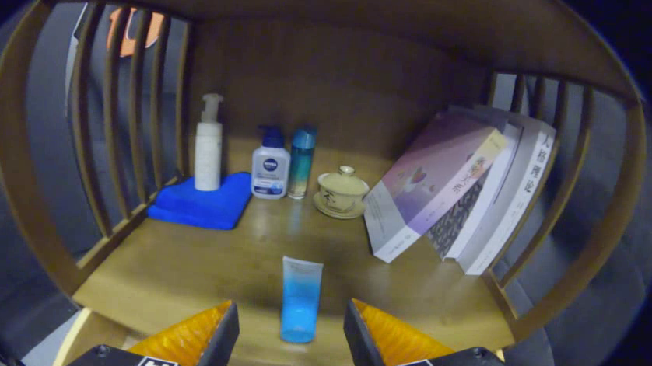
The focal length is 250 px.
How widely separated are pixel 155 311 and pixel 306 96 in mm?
389

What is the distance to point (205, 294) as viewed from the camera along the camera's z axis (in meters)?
0.206

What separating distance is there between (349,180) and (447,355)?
0.330 metres

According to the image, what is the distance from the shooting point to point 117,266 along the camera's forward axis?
0.641ft

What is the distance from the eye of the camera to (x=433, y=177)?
294 mm

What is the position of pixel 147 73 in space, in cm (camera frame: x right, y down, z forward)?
(-22.8, -17.9, 23.7)

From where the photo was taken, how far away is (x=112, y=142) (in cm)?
20.3

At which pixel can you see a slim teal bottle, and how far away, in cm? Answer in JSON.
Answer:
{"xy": [302, 161], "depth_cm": 40.4}

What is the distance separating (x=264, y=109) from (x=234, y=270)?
286 millimetres

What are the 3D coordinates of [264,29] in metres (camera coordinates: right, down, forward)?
(-0.086, -0.289, 0.318)

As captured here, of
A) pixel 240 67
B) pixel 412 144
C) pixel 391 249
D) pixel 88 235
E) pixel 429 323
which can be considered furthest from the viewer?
pixel 88 235

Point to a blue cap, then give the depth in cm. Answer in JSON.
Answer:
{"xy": [271, 138], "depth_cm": 36.8}

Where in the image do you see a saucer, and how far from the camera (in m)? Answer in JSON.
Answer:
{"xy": [351, 214], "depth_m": 0.386}

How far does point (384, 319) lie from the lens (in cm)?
11.0

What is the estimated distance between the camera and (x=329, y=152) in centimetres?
42.6

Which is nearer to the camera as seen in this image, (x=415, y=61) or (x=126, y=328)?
(x=126, y=328)

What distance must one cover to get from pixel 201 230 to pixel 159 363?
10.92 inches

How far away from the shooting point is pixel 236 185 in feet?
1.323

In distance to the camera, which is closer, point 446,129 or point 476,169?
point 476,169

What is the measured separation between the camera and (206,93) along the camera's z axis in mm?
363
